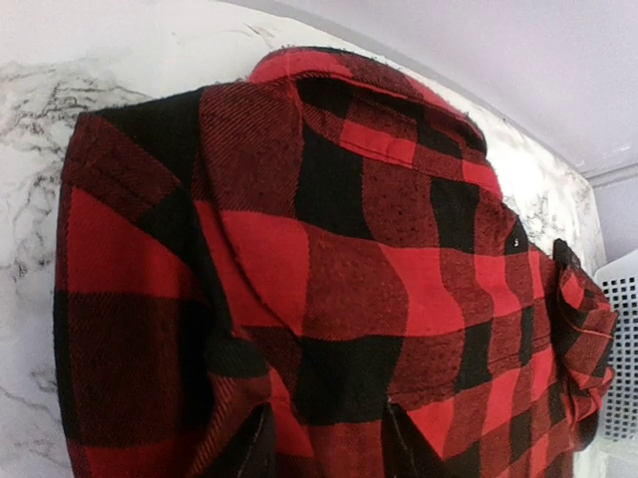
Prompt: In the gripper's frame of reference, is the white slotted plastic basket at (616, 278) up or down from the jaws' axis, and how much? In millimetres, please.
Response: Down by 85 millimetres.

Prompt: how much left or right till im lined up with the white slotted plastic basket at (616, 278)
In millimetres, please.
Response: Right by 375 millimetres.

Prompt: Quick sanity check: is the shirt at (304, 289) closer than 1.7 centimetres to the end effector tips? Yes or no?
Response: No.

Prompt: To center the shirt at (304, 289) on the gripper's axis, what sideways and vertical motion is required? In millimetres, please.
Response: Left by 7 millimetres; up by 35 millimetres.

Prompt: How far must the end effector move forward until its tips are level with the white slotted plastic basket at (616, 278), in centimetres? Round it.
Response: 21 centimetres.

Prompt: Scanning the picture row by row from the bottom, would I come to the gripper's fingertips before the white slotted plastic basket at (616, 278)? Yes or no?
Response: Yes.

